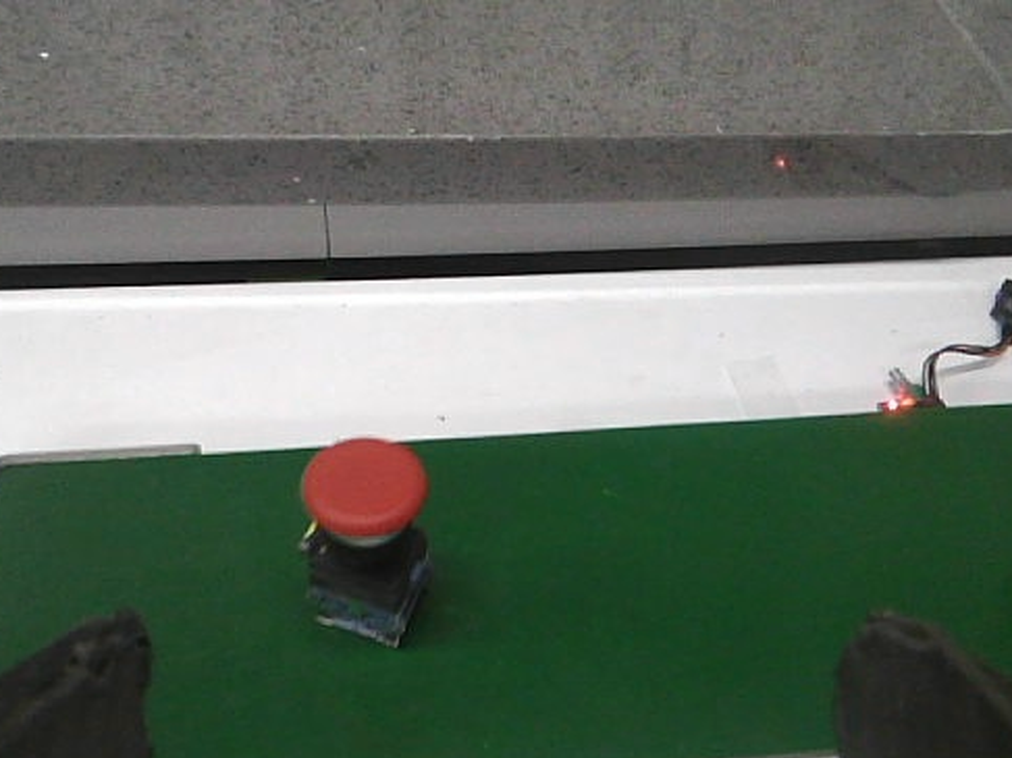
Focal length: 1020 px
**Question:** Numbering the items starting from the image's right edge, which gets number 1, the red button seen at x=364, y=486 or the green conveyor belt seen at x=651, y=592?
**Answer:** the green conveyor belt

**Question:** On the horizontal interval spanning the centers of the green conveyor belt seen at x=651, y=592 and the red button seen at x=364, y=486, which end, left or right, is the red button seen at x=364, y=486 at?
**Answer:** left

